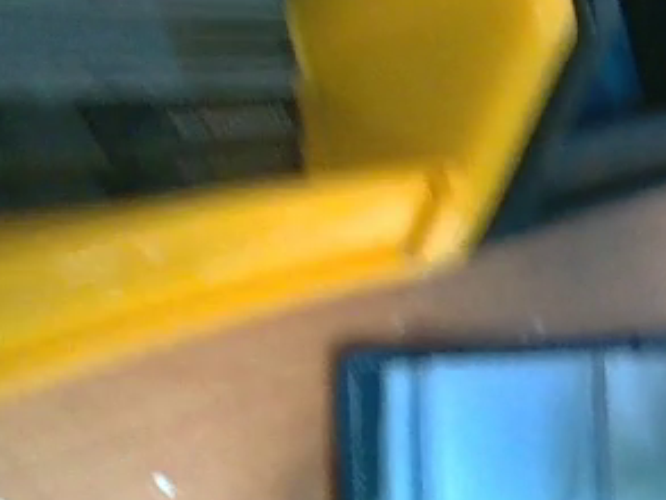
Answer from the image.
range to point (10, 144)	0.173 meters
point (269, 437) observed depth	0.206 meters
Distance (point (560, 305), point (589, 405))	0.031 meters
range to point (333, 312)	0.217 meters
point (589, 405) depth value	0.242 meters
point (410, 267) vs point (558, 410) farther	point (558, 410)
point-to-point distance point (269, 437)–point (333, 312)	0.033 meters
